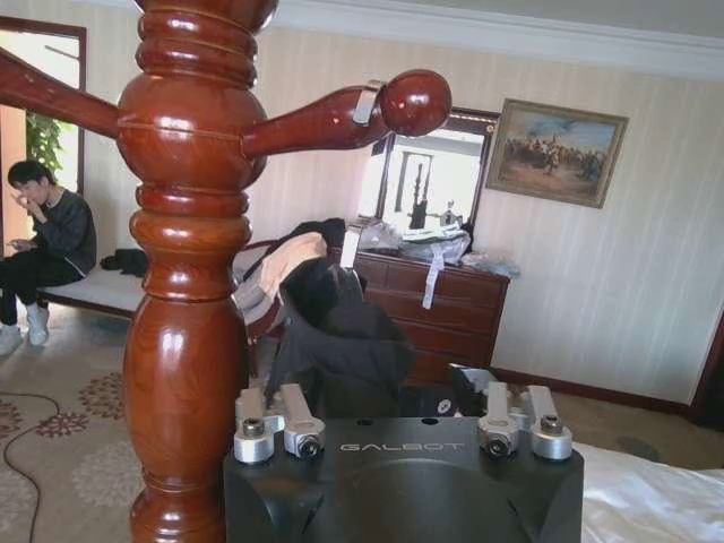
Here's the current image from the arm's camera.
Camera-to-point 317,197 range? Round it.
337 centimetres
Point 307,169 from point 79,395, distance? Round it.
206 centimetres
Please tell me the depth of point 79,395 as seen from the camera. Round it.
236 centimetres
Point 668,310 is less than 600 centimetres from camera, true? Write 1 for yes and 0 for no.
1
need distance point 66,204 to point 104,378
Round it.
118 centimetres
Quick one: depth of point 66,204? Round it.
286 centimetres
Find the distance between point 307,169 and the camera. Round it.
334 centimetres
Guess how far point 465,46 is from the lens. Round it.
303 centimetres
